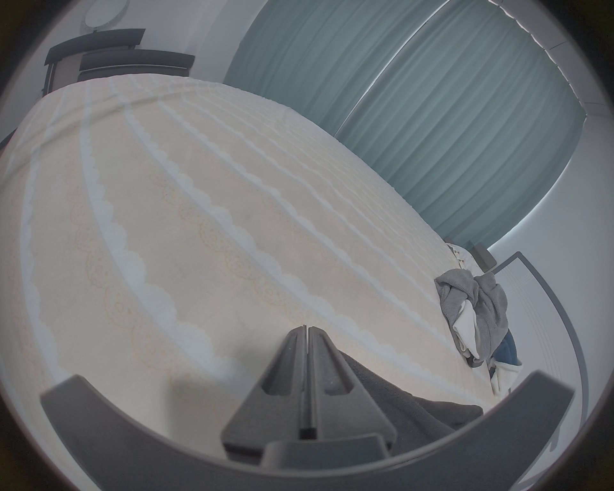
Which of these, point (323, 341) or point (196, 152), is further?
point (196, 152)

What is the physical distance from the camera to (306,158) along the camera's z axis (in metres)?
0.343

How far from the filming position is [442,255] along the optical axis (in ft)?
2.003

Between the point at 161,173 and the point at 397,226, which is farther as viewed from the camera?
the point at 397,226

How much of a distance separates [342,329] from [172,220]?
16.0cm

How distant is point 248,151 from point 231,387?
279mm

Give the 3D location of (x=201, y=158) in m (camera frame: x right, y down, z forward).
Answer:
(-0.123, -0.104, 0.161)

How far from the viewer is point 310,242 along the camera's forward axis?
17.3cm

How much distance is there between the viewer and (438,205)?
44.69 inches

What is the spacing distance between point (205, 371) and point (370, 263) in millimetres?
206

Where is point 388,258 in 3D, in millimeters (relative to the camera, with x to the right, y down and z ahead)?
(135, 21, 255)

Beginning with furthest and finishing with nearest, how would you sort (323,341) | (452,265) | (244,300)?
(452,265) → (244,300) → (323,341)

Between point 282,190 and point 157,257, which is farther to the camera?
point 282,190

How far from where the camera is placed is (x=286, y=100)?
4.115 ft

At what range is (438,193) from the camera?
1093 mm

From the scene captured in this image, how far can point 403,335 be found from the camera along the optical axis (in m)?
0.160

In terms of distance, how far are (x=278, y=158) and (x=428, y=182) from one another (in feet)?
4.499

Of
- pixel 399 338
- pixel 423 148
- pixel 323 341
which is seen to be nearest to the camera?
pixel 323 341

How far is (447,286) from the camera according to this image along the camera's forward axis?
0.306 m

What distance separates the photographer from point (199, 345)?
7.2 centimetres

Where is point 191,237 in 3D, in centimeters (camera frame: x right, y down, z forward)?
(-8.3, -0.6, 10.5)

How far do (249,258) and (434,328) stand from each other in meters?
0.292

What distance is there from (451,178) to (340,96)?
1117 millimetres
